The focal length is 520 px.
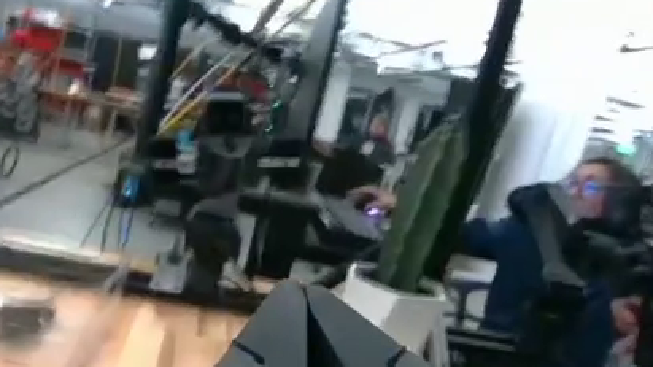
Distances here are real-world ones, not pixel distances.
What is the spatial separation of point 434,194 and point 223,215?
1.008ft

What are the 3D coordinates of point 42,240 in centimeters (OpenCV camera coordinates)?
(-42.2, 8.4, 71.4)

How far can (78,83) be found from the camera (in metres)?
3.833

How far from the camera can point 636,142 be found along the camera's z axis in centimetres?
343.7

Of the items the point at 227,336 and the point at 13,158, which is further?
the point at 13,158

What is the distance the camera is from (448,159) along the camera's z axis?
0.694 metres

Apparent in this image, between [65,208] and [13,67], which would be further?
[13,67]

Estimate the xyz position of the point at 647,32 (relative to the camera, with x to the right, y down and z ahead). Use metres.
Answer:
(1.913, -0.901, 3.403)

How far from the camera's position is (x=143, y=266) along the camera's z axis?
0.735 metres

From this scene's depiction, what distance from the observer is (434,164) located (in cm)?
69.2

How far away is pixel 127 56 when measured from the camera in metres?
3.889

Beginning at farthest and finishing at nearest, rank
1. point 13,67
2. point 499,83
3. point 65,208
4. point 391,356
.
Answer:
point 13,67 → point 65,208 → point 499,83 → point 391,356

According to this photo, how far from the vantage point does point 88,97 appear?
387.2 cm

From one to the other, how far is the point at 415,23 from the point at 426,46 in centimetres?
19.4

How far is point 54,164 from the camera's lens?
3.557m

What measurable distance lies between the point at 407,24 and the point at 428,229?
3519 millimetres

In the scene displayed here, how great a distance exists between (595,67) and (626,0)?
1.346 feet

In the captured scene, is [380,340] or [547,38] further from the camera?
[547,38]

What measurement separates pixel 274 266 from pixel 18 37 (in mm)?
3784

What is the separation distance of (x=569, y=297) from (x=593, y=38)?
311.0 centimetres

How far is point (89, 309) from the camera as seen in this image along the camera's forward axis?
586mm

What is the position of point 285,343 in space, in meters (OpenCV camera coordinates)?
(-0.006, 0.024, 0.075)

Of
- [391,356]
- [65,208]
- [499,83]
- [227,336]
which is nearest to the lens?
[391,356]
